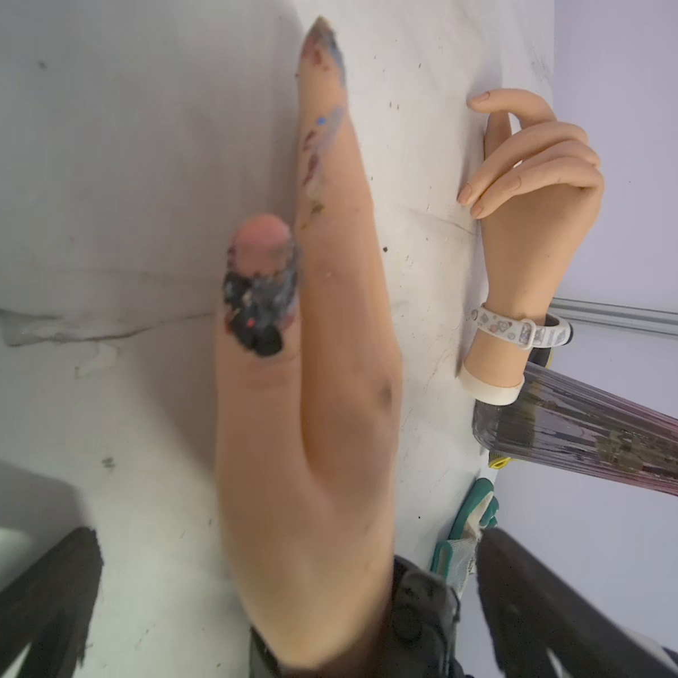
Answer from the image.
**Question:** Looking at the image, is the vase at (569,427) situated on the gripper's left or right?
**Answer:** Right

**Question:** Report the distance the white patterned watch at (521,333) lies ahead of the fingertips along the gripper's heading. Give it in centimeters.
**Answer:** 18.2 centimeters

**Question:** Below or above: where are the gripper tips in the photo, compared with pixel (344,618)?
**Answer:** Above

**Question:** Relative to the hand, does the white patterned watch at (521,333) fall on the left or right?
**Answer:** Right

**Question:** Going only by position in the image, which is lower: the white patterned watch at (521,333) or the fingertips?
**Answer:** The fingertips

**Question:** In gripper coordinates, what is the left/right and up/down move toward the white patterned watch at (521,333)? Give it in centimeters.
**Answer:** 16.5 centimeters right, 3.5 centimeters down

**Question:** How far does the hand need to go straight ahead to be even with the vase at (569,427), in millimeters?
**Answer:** 242 millimeters

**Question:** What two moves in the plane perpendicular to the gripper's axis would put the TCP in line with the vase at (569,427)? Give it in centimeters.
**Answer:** 28.3 centimeters right, 16.5 centimeters down

